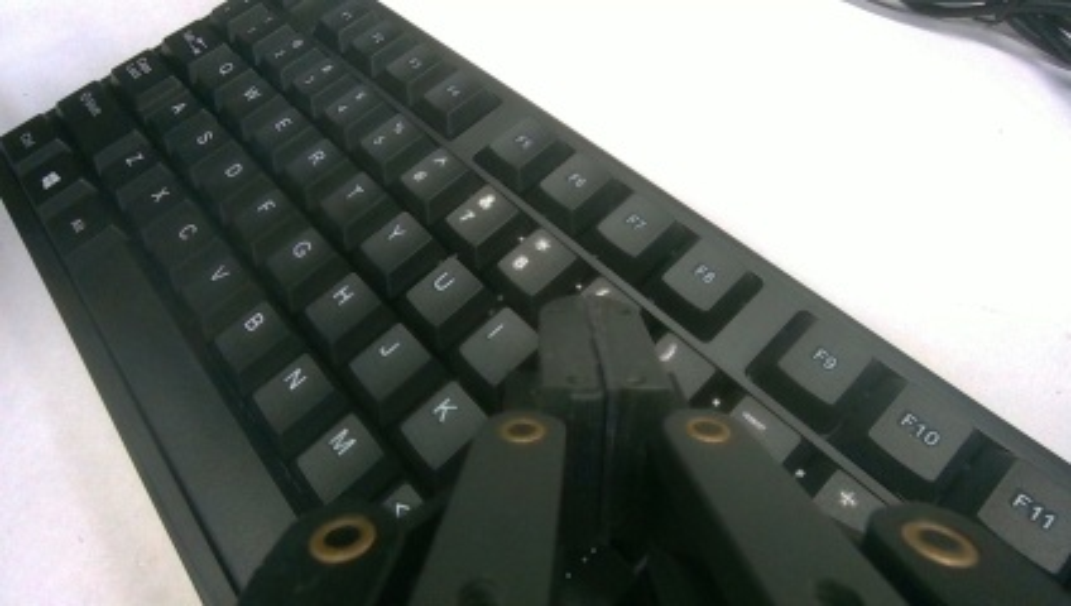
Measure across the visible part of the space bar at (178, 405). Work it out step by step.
True span ≈ 1.6 cm
Edge pixels: (148, 422), (214, 386)
Span in the image = √((214 - 148)² + (422 - 386)²) = 75 px
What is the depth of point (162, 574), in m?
0.119
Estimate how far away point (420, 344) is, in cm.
11.6
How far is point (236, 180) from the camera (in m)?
0.146
